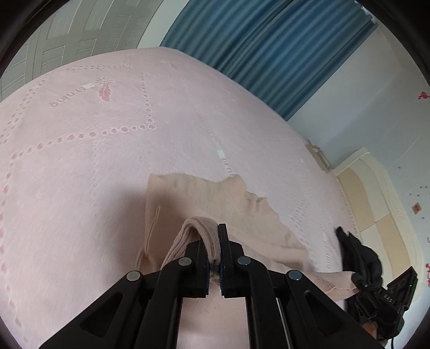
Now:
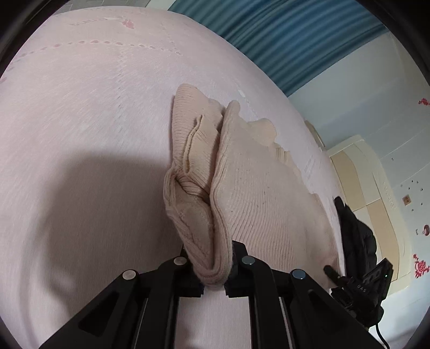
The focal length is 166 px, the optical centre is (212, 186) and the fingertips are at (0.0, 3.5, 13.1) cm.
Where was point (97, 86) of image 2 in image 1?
[78, 204]
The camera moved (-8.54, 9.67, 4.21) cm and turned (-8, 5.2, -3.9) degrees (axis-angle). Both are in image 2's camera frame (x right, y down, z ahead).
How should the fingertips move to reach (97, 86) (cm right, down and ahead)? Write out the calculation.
Same point in image 1: (78, 204)
Lens distortion: too large to triangulate
Depth ≈ 12.2 cm
Right of the camera ≈ -12.6 cm
Down from the camera ≈ -10.9 cm
Offset = (right, down, depth) - fingertips = (-12.6, -10.9, 12.2) - (0.0, 3.5, 13.1) = (-12.6, -14.4, -0.9) cm
Between the fingers? no
